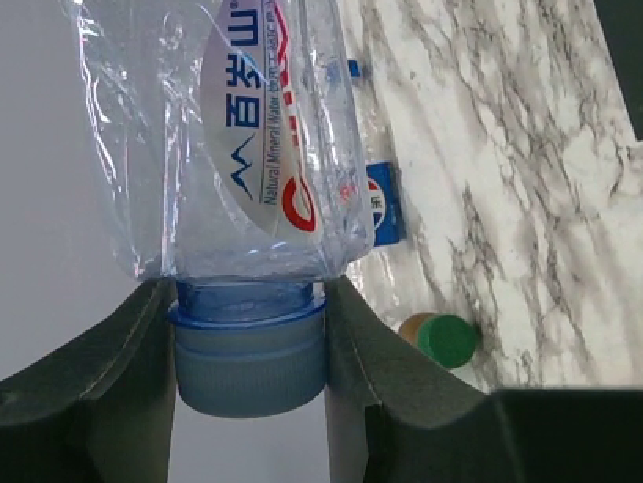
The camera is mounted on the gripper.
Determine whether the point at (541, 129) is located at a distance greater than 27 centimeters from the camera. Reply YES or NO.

YES.

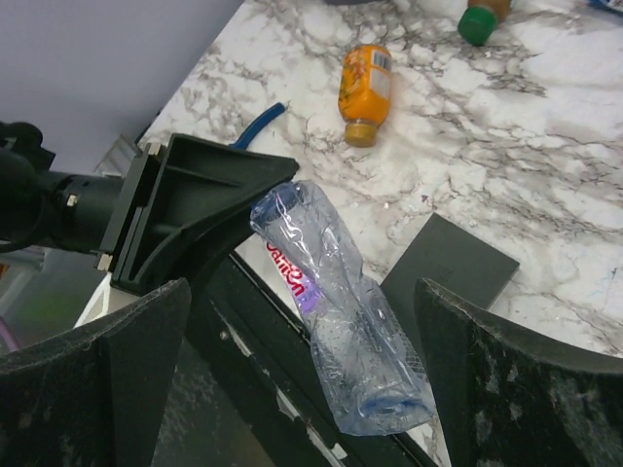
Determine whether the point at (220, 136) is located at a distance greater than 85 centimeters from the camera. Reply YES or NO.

NO.

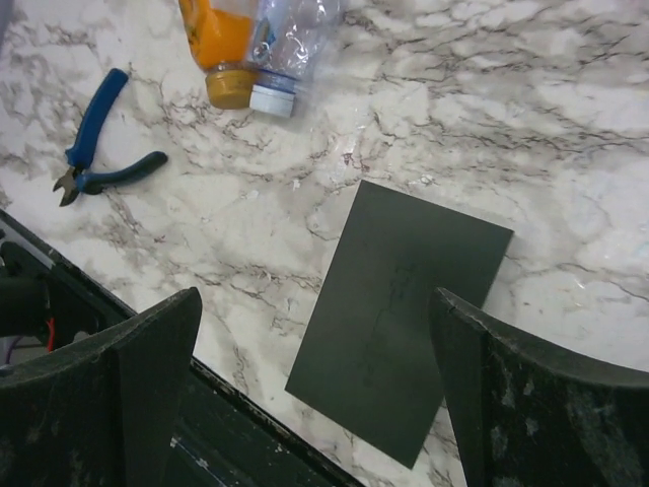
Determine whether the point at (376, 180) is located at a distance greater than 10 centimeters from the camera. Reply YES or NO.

YES.

